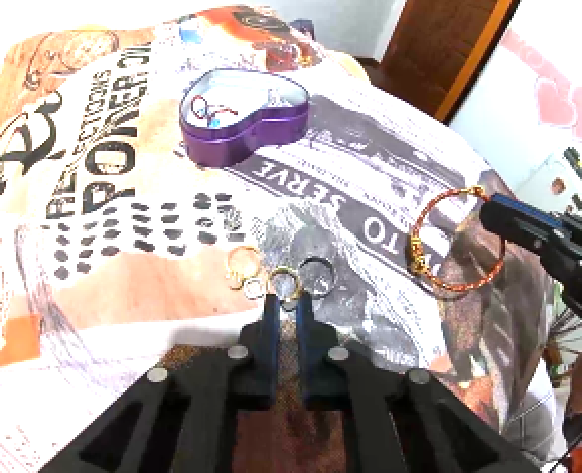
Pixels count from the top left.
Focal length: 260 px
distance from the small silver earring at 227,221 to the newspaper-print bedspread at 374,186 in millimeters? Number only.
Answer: 102
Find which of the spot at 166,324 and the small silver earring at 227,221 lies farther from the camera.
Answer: small silver earring at 227,221
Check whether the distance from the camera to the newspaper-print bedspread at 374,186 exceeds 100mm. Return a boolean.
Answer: True
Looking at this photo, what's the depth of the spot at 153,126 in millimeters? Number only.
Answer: 175
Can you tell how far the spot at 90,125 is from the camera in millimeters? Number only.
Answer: 170
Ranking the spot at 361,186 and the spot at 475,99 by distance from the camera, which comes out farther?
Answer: spot at 475,99
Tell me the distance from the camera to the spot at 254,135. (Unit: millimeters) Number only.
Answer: 174
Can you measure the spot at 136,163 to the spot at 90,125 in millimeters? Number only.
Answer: 84
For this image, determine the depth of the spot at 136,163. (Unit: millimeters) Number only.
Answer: 163
